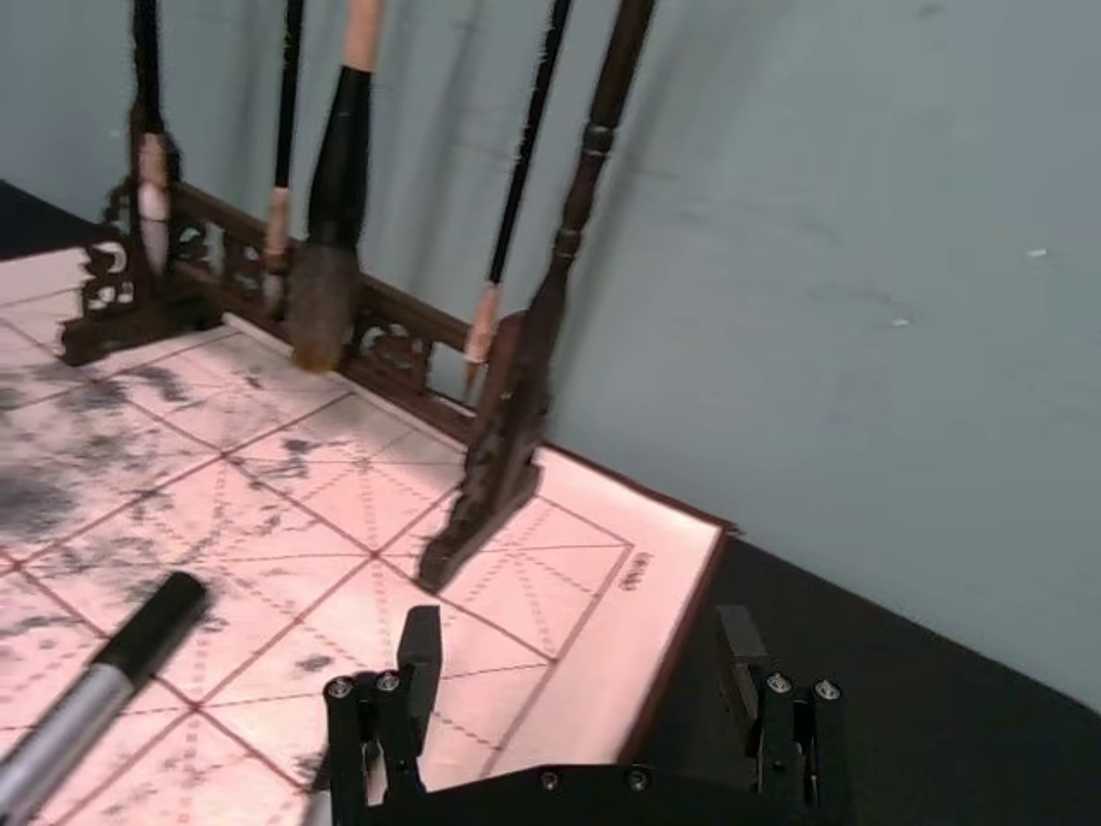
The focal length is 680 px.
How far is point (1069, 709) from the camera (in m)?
0.362
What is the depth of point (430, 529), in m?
0.351
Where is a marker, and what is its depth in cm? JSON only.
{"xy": [95, 690], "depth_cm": 22.5}
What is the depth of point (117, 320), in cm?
39.3
